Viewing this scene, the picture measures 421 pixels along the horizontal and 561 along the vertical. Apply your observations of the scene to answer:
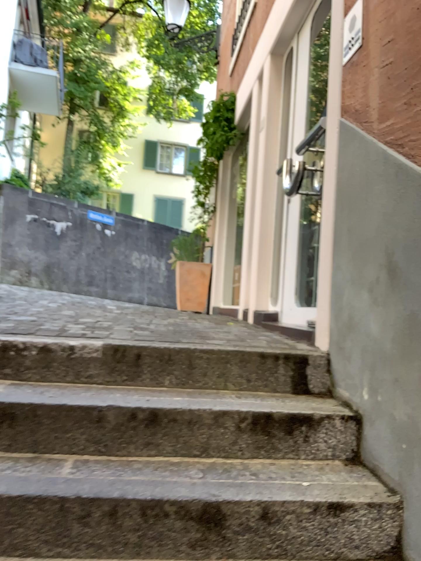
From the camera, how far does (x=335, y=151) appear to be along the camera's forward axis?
6.46 feet

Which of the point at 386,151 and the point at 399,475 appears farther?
the point at 386,151

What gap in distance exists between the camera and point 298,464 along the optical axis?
4.98ft

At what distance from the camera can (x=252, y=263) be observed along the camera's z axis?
3805mm

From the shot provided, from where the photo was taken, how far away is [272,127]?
3822mm

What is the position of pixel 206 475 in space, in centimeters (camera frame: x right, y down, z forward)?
(-2, 58, 138)

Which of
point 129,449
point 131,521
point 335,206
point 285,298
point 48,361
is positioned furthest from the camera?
point 285,298

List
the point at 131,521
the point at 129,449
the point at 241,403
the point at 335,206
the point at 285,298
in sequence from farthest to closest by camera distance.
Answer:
1. the point at 285,298
2. the point at 335,206
3. the point at 241,403
4. the point at 129,449
5. the point at 131,521

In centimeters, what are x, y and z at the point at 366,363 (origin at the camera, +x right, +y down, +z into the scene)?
(52, 28, 158)

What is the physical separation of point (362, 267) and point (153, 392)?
85cm

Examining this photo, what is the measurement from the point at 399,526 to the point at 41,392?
1.16m

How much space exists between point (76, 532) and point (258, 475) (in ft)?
1.74

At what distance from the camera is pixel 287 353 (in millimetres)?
1896

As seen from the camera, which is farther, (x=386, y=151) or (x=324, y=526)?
(x=386, y=151)

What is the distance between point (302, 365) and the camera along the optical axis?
6.31 feet

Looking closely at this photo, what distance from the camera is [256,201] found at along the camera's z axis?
3955 millimetres

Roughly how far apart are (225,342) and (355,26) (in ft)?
4.57

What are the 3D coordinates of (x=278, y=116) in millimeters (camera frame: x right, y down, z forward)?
(526, -1277, 3699)

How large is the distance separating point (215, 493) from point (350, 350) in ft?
2.39

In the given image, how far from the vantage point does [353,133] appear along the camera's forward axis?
183cm

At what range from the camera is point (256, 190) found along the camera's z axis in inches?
157

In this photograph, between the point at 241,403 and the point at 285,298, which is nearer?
the point at 241,403

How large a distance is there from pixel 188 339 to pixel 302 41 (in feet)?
7.63
